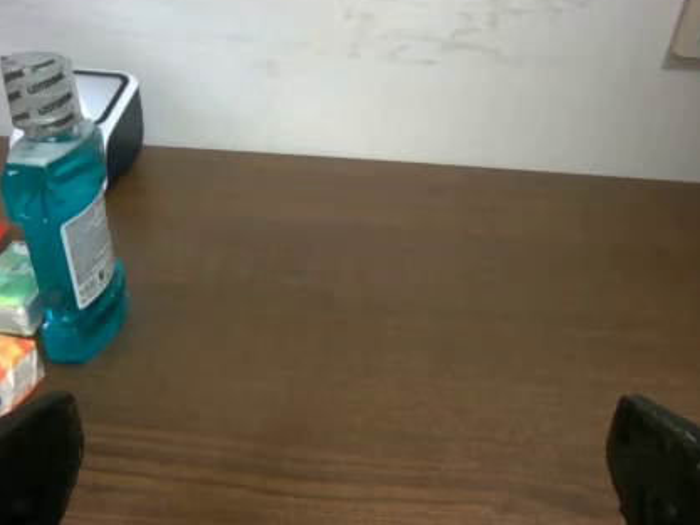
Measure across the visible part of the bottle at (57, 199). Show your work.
Real span ~ 17.7 cm
Edge pixels: (33, 53), (84, 361)
Span in pixels = sqrt((84 - 33)**2 + (361 - 53)**2) = 312 px
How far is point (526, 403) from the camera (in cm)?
32.4
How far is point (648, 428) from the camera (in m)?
0.08
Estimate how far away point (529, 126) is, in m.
0.62
